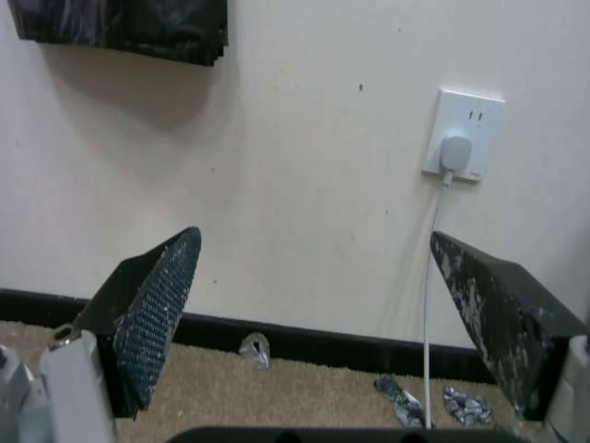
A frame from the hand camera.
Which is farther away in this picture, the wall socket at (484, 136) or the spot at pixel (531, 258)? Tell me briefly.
The spot at pixel (531, 258) is more distant.
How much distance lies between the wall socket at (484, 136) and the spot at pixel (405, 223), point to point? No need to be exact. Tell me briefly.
roughly 0.17 meters
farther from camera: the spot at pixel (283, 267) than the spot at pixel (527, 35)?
Yes.
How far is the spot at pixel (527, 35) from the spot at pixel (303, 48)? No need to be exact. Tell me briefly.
I'd say 0.33 meters.
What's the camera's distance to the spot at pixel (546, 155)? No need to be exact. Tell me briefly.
Roughly 0.50 meters from the viewpoint.
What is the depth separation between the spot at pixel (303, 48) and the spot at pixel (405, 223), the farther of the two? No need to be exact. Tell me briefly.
The gap is 0.10 meters.
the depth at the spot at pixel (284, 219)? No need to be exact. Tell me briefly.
Somewhere near 0.56 meters.
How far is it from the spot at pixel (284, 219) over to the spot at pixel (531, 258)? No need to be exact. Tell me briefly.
0.49 meters or so.
